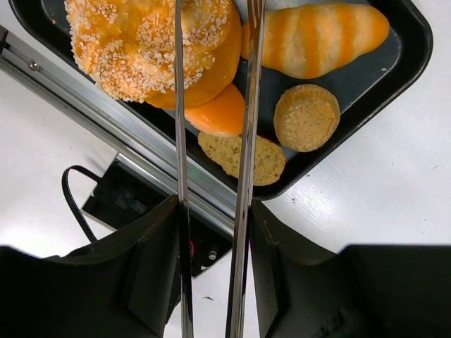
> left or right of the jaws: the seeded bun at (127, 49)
I'd say left.
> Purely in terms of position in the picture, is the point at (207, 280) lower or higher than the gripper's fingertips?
The point at (207, 280) is lower in the picture.
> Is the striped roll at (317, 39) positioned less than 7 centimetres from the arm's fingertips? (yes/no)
No
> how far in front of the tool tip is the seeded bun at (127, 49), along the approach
Something like 4.0 inches.
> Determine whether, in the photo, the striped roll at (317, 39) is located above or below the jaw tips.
The striped roll at (317, 39) appears above the jaw tips in the photo.
